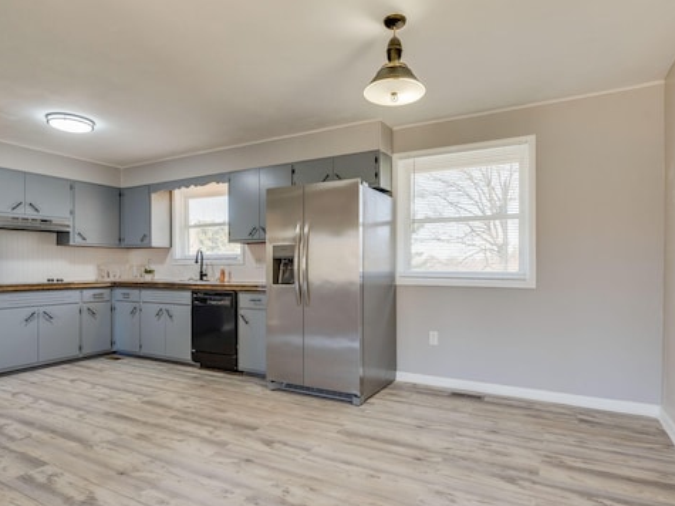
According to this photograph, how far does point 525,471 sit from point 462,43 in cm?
254

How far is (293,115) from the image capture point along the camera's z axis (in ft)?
12.6

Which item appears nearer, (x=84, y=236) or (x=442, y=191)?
(x=442, y=191)

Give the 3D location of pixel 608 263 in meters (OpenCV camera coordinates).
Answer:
(2.09, 0.09, 3.24)

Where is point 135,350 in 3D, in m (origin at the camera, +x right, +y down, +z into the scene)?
(-2.46, 1.19, 5.07)

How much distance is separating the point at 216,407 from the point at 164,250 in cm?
305

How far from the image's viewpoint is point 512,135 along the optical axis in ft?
11.8

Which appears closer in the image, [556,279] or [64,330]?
[556,279]

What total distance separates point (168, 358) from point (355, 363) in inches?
102

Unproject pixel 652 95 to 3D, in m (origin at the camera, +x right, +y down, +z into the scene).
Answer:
(2.31, -1.15, 3.13)

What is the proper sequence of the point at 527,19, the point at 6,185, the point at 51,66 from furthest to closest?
the point at 6,185, the point at 51,66, the point at 527,19

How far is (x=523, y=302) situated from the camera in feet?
11.6

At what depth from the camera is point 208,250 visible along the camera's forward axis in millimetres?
5403

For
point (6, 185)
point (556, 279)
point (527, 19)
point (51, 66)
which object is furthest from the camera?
point (6, 185)

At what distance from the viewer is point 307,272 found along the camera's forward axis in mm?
3638

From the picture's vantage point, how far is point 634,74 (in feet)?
9.86

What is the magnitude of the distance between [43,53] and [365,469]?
10.6 ft

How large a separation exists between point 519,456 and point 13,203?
5270 millimetres

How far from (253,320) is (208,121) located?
197cm

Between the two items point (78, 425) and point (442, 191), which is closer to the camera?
point (78, 425)

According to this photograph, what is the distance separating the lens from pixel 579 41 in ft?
8.54

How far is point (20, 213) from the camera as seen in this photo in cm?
455

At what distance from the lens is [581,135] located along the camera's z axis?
336 centimetres
